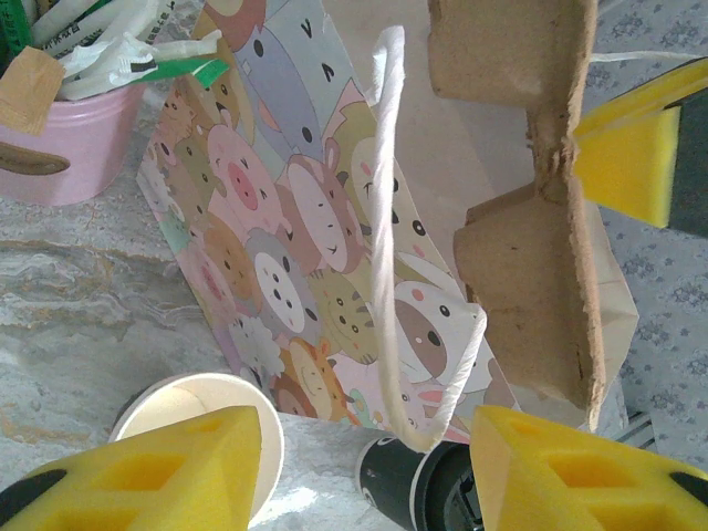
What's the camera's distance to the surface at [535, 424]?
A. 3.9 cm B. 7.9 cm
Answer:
B
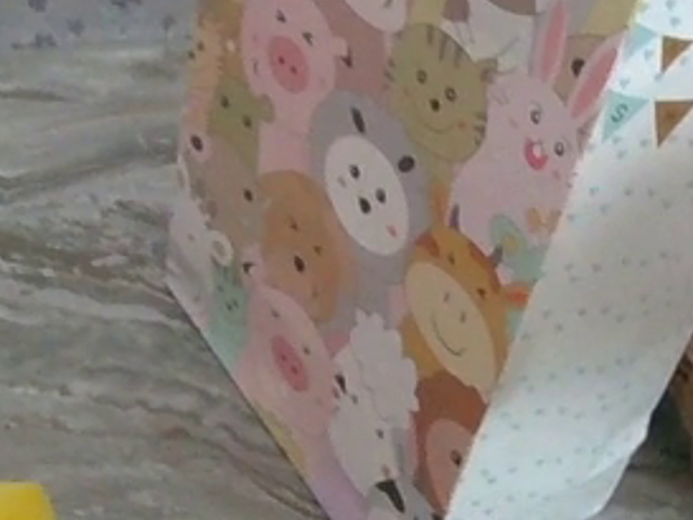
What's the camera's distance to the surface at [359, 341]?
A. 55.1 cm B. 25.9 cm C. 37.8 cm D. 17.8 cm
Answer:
C
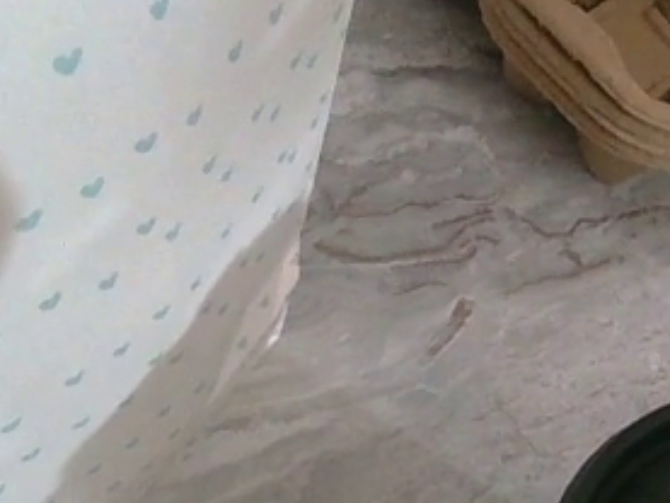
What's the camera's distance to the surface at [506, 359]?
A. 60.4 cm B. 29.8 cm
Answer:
B
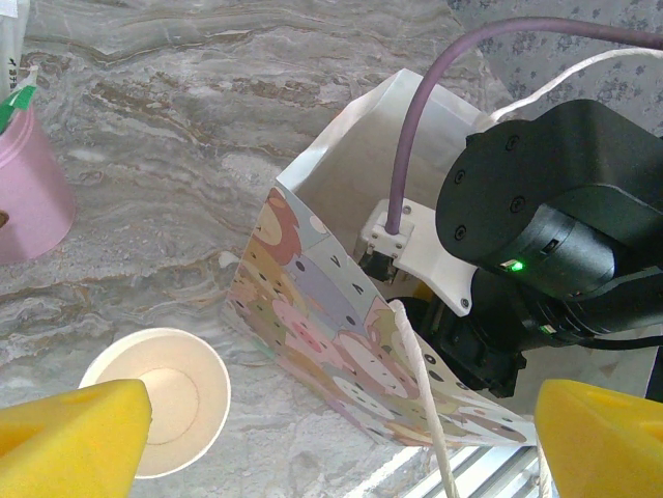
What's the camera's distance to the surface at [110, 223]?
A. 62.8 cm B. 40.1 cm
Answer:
B
